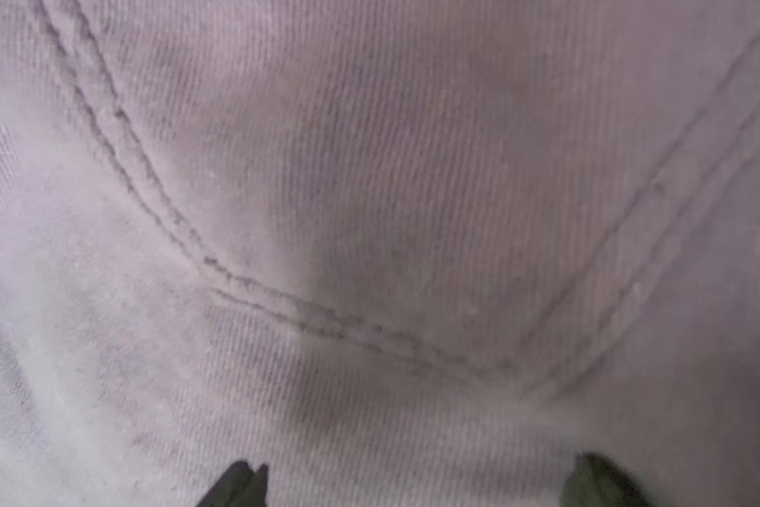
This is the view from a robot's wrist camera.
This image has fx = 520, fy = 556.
**gap between jaw tips and the cloth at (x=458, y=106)?**
6.6 cm

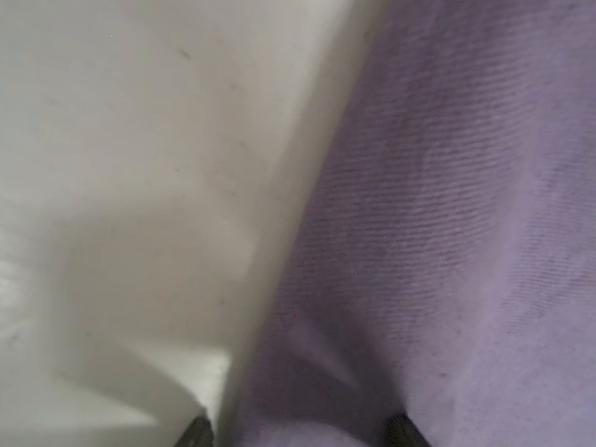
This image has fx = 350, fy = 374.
**gap between jaw tips and the cloth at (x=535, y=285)?**
7.8 cm

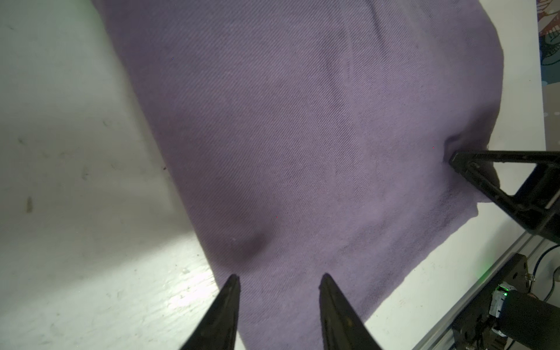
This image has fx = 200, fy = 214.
**gap between jaw tips and the cloth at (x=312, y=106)?**
9.3 cm

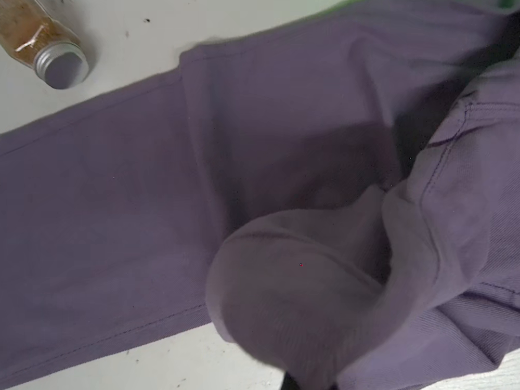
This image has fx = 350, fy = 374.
**gap between jaw tips and the toppled spice jar?**
36.1 cm

